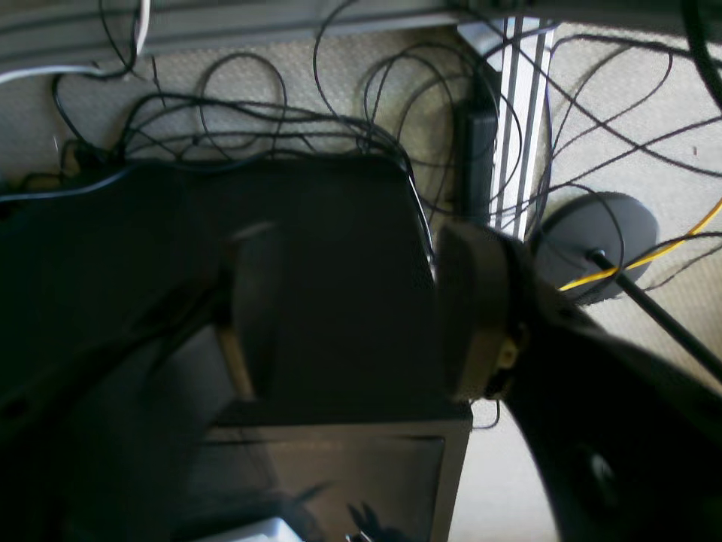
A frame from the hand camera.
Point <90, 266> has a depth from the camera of 38.1 centimeters.
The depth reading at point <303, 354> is 28.3 centimeters.
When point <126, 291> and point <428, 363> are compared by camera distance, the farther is point <126, 291>.
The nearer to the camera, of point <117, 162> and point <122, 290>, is point <122, 290>.
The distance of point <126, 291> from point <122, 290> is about 0.6 centimeters.
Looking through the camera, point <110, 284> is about 35.8 centimeters away.
